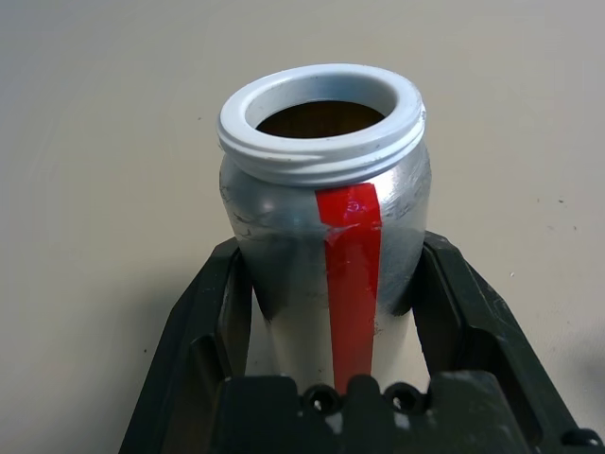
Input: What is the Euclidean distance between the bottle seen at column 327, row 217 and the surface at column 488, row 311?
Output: 4.1cm
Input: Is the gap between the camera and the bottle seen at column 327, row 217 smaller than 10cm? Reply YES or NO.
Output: YES
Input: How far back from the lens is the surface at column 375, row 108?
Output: 9.0cm
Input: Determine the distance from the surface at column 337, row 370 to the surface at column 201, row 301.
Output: 4.6cm
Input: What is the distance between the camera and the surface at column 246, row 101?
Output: 8.8cm
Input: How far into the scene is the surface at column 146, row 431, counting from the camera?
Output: 6.2cm
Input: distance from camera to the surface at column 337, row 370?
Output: 10.6cm
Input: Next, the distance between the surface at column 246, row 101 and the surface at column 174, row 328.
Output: 5.5cm
